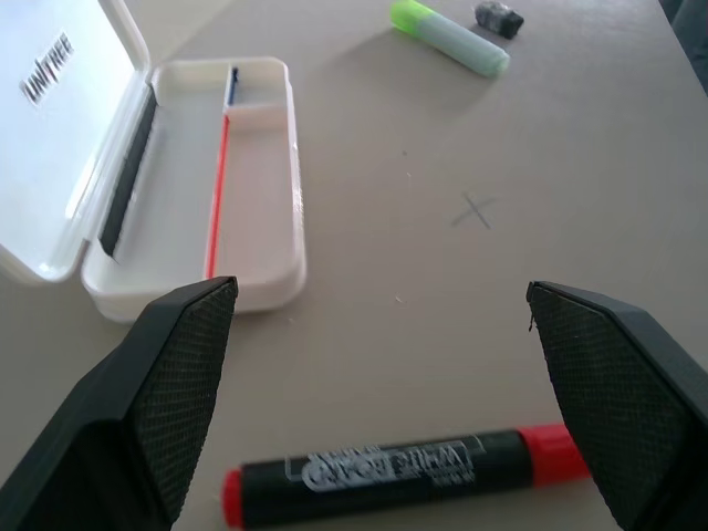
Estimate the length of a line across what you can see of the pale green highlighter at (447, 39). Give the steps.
Actual span ~ 2.2 cm
Edge pixels: (441, 51), (456, 24)
Apparent span = sqrt((456 - 441)**2 + (51 - 24)**2) = 31 px
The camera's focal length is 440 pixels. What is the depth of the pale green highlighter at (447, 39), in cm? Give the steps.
Depth = focal length * actual span / apparent span = 440 * 2.2 / 31 = 31.2 cm
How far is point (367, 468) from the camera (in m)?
0.14
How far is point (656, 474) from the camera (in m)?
0.06
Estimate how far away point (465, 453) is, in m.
0.14
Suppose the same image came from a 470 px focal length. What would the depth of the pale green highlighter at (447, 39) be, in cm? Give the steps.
Depth = focal length * actual span / apparent span = 470 * 2.2 / 31 = 33.4 cm
